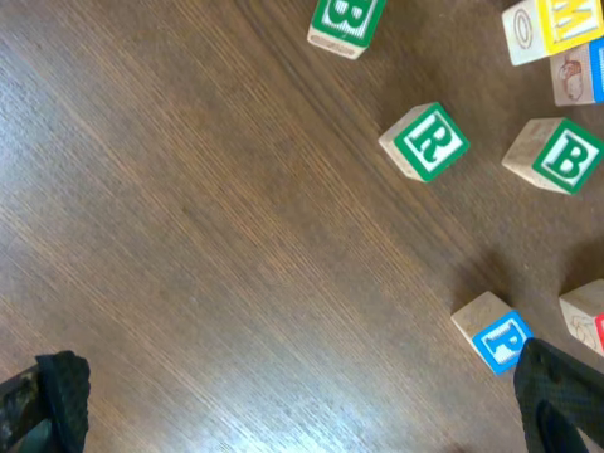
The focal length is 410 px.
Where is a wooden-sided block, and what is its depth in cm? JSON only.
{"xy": [495, 329], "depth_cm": 23.2}
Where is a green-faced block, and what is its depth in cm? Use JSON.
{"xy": [352, 27], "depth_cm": 19.6}
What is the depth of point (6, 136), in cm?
23.6
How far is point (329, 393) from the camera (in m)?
0.275
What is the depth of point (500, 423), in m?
0.281
